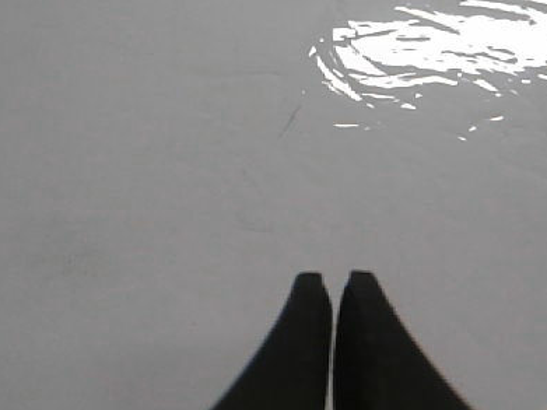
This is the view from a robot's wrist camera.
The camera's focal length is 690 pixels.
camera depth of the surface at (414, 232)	267 mm.
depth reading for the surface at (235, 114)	290 mm.
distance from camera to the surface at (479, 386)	249 mm.
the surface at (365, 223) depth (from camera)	270 mm.
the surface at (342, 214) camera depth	272 mm.
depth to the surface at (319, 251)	269 mm.
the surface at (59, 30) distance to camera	307 mm.
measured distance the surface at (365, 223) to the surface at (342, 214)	10 mm.
